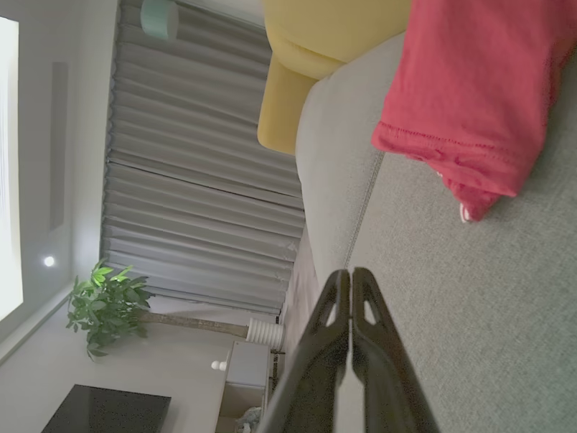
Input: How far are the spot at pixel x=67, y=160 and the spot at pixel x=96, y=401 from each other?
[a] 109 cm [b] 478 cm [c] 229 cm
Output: [c]
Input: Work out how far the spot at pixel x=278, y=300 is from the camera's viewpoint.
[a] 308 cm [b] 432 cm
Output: [b]
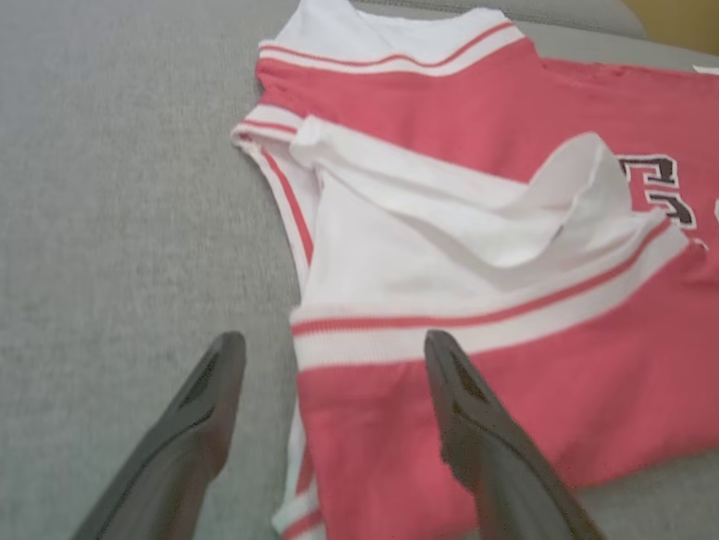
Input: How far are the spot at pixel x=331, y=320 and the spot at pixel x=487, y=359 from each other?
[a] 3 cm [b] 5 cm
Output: [b]
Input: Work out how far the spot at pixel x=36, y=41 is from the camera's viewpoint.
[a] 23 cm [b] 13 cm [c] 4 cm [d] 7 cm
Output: [a]
